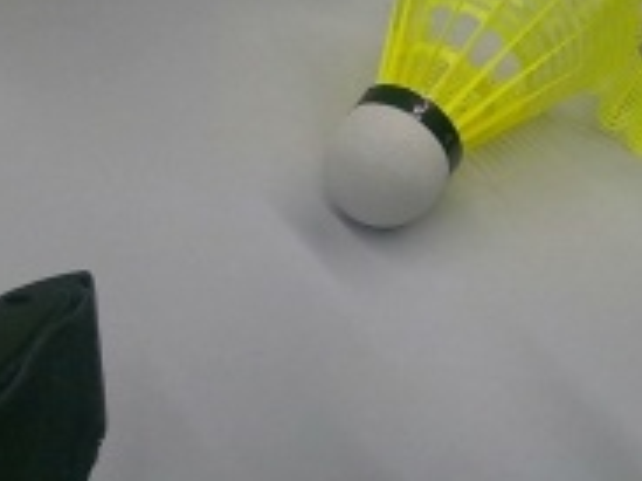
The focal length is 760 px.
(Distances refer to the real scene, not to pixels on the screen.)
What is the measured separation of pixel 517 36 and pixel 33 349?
0.128 m

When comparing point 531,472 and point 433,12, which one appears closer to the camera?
point 531,472

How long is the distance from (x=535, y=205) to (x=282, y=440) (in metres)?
0.091

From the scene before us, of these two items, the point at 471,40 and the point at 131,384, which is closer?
the point at 131,384

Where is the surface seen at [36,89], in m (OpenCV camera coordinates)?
(-0.070, -0.037, 0.189)

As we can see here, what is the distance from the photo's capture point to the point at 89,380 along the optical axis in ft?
0.293

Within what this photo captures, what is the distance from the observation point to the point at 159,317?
0.146m

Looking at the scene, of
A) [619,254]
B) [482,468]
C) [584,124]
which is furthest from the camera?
[584,124]

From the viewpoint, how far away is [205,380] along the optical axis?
0.453 ft

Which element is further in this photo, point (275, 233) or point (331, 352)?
point (275, 233)

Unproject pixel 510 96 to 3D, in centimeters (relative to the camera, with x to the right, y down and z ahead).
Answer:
(4.2, -3.2, 17.1)

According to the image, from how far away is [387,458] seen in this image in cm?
13.2

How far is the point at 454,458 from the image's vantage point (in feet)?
0.441

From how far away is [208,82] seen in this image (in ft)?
0.657

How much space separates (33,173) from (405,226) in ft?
0.273

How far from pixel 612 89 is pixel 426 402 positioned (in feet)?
0.383

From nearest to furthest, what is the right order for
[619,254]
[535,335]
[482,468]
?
[482,468]
[535,335]
[619,254]

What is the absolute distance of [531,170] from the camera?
195 millimetres

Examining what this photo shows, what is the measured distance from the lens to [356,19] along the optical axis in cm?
23.3

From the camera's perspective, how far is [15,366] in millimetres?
72

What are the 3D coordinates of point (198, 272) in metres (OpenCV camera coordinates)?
(-0.025, 0.007, 0.156)

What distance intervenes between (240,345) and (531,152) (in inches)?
3.92

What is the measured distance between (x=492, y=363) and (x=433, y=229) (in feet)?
0.121
